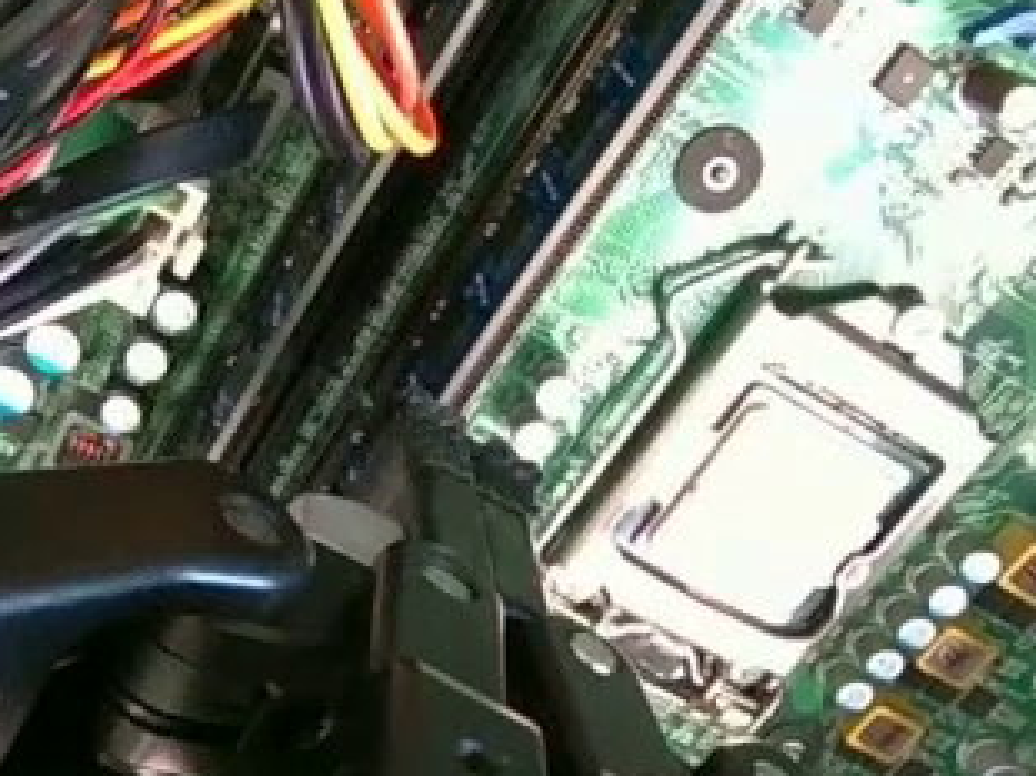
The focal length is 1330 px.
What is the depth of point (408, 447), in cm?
15.7
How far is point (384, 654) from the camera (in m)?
0.10
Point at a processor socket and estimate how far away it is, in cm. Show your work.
Location: (804, 451)
Opposite edges: (649, 623), (892, 349)
Size in pixels = √((892 − 649)² + (623 − 349)²) = 366 px
True size ≈ 5.5 cm
Depth = focal length × true size / size in pixels = 1330 × 5.5 / 366 = 20.0 cm
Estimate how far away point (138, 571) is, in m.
0.10
